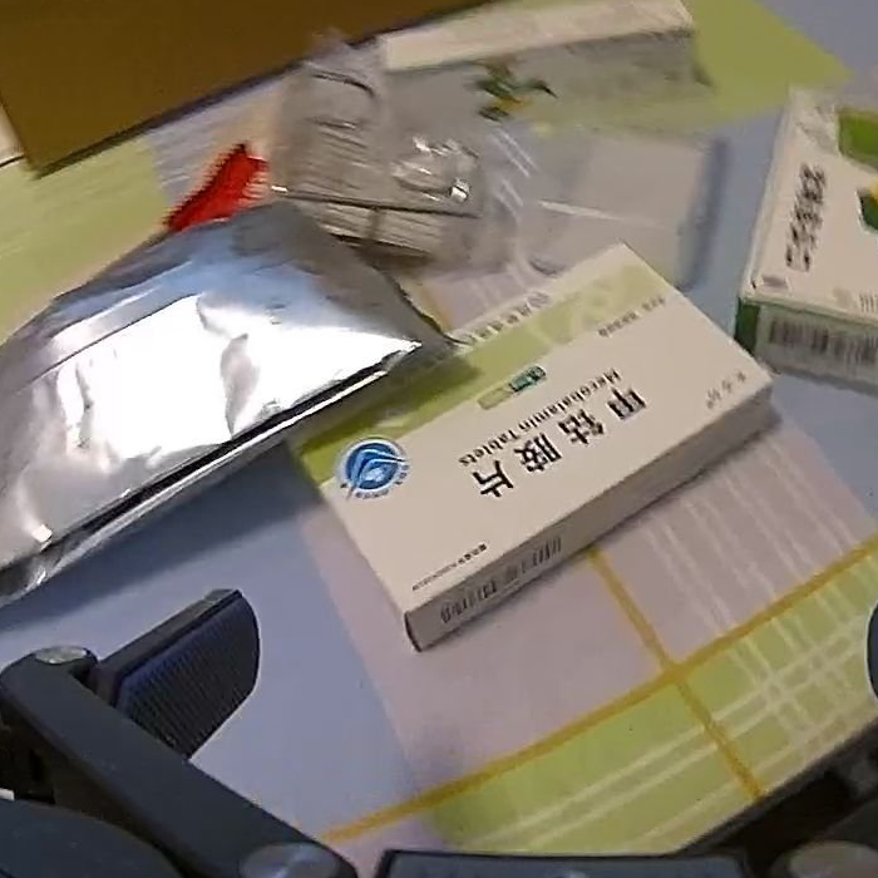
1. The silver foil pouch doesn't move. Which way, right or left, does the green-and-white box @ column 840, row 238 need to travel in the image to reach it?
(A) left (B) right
(A) left
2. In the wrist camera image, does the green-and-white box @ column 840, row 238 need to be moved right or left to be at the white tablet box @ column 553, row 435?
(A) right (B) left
(B) left
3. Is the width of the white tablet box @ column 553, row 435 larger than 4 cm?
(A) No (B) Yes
(B) Yes
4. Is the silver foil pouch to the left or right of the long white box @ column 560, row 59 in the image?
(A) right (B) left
(B) left
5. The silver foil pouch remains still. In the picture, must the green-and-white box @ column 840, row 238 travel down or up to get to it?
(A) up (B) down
(B) down
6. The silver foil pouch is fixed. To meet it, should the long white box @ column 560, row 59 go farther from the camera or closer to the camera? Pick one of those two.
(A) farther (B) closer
(B) closer
